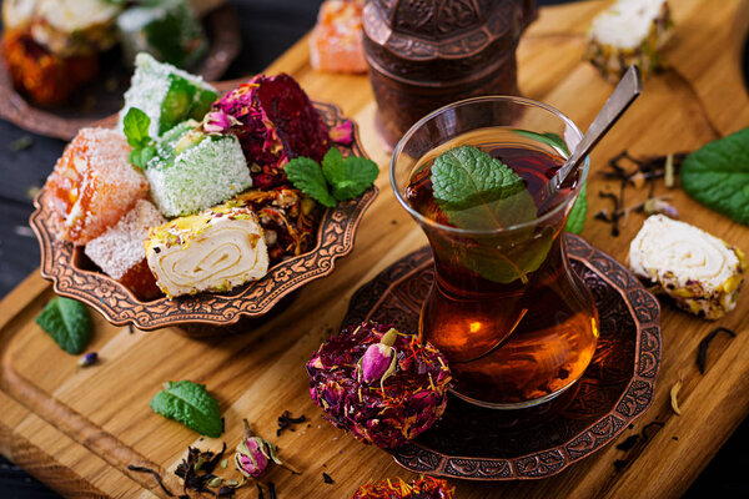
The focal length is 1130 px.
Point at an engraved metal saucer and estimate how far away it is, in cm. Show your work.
Position in the image: (551, 419)
Opposite edges: (343, 322), (658, 367)
Size in pixels = sqrt((658 - 343)^2 + (367 - 322)^2) = 318 px
Physical size ≈ 11.3 cm
Distance = focal length * physical size / size in pixels = 1130 * 11.3 / 318 = 40.2 cm
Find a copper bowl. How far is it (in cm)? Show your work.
Position in the image: (201, 305)
Opposite edges: (56, 292), (353, 237)
Size in pixels = sqrt((353 - 56)^2 + (292 - 237)^2) = 302 px
Physical size ≈ 11.3 cm
Distance = focal length * physical size / size in pixels = 1130 * 11.3 / 302 = 42.3 cm
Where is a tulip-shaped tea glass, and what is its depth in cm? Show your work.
Position in the image: (498, 248)
Opposite edges: (473, 99), (526, 406)
Size in pixels = sqrt((526 - 473)^2 + (406 - 99)^2) = 312 px
Physical size ≈ 10.6 cm
Distance = focal length * physical size / size in pixels = 1130 * 10.6 / 312 = 38.4 cm
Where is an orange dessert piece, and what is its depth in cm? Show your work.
Position in the image: (94, 185)
Opposite edges: (73, 242), (114, 130)
Size in pixels = sqrt((114 - 73)^2 + (242 - 130)^2) = 119 px
Physical size ≈ 4.7 cm
Distance = focal length * physical size / size in pixels = 1130 * 4.7 / 119 = 44.6 cm
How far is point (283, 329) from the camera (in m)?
0.47
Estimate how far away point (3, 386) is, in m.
0.47
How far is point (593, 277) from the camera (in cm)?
43.6
